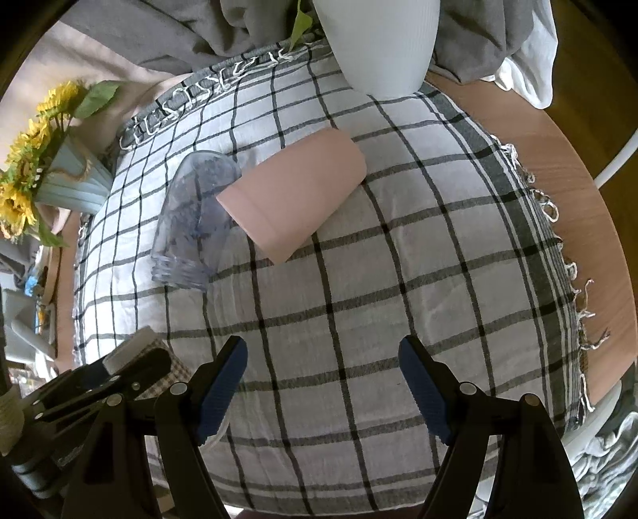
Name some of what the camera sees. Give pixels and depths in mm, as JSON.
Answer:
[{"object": "cup", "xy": [296, 193], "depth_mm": 160}]

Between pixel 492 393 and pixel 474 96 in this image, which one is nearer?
pixel 492 393

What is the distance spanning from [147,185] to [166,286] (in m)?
0.190

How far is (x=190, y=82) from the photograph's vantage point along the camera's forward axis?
0.292 metres

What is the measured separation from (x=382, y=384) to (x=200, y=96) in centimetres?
50.4

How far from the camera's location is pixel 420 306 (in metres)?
0.179

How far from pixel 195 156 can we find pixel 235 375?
19.8cm

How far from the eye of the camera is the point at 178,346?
0.703 ft

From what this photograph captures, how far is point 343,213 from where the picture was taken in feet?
0.697

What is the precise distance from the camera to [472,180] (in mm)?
193

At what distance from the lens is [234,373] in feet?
0.302

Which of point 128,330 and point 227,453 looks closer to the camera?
point 227,453

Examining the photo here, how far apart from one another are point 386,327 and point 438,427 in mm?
122

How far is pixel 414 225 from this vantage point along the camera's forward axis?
196 millimetres

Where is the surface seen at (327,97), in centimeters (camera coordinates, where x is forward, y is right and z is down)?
(26.0, 0.7, -23.0)

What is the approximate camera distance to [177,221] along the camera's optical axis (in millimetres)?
177

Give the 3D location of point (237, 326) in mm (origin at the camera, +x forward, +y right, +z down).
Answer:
(206, -76, 46)
